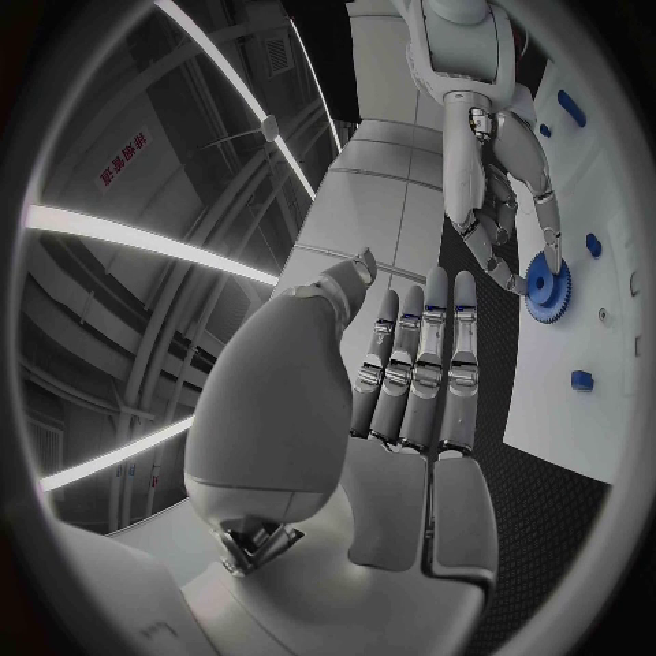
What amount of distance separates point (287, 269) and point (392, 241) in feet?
2.574

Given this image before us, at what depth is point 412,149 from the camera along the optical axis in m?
1.603

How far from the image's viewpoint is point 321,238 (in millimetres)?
1374

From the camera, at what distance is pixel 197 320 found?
1887 mm

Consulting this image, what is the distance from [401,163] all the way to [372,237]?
945 mm

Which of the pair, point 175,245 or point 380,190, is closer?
point 175,245

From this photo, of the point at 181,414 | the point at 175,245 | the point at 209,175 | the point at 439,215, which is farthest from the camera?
the point at 181,414

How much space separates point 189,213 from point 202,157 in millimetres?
541

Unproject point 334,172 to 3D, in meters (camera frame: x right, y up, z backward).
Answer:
(0.024, 1.291, -1.661)

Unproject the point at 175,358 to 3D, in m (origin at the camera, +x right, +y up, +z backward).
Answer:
(-1.818, -0.268, -1.712)

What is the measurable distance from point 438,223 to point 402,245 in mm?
365

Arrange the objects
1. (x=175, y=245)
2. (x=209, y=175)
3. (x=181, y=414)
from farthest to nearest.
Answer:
1. (x=181, y=414)
2. (x=209, y=175)
3. (x=175, y=245)

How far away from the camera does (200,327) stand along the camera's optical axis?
1684mm

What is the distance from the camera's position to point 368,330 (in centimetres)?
105.7

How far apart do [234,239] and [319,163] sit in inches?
90.13

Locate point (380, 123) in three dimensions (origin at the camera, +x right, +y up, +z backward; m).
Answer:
(0.681, 2.309, -1.950)

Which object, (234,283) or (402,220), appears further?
(234,283)

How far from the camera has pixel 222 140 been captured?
47.07 inches

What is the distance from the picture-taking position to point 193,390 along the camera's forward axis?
79.99 inches

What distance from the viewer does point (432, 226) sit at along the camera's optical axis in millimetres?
1212

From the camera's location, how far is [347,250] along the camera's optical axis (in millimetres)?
1277

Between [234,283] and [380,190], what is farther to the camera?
[234,283]

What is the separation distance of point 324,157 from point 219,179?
2426 mm
